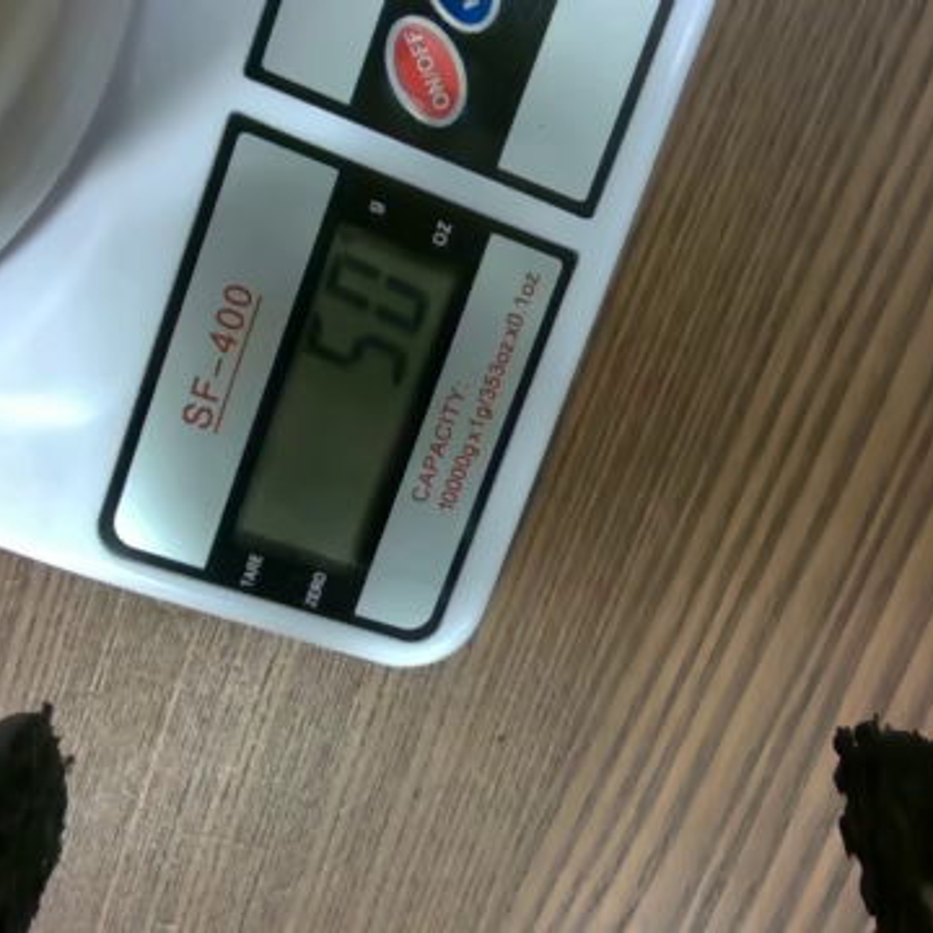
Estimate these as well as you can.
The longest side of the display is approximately 50 mm.
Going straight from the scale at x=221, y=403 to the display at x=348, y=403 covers 19 mm.
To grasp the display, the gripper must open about 21 mm.
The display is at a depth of 130 mm.
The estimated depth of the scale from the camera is 127 mm.
